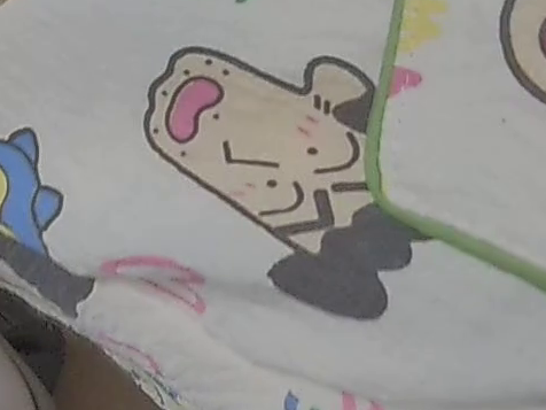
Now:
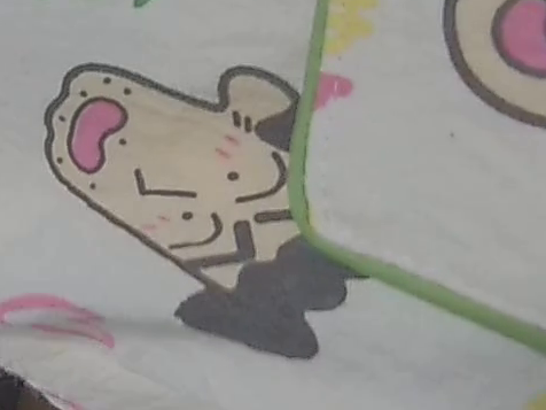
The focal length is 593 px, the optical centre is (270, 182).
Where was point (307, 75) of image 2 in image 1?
[383, 67]
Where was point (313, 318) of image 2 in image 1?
[384, 276]
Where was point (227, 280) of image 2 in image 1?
[312, 245]
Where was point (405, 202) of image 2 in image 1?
[460, 175]
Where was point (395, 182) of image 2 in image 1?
[452, 158]
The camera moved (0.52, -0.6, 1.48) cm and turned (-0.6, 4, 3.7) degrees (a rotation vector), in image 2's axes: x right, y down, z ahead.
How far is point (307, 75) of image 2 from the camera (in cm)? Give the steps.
In image 1: (383, 67)
Lens distortion: small
Without the rotation = (383, 67) rotated by (0.6, -4, -3.7) degrees = (333, 56)
Shift in x = 333 - 307 = 26 px
Pixels from centre = 333 - 270 = 63 px
Depth = (focal length * move right - pixels from centre * move ahead) / shift = (593 * 0.52 - 63 * 1.48) / 26 = (308.36 - 93.24) / 26 = 215.12 / 26 = 8.3 cm
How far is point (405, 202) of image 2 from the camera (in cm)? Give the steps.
In image 1: (460, 175)
Lens distortion: small
Without the rotation = (460, 175) rotated by (0.6, -4, -3.7) degrees = (414, 158)
Shift in y = 158 - 202 = -44 px
Pixels from centre = 158 - 182 = -24 px
Depth = (focal length * move down - pixels from centre * move ahead) / shift = (593 * (-0.6) - (-24) * 1.48) / (-44) = (-355.8 - (-35.52)) / (-44) = -320.28 / (-44) = 7.3 cm
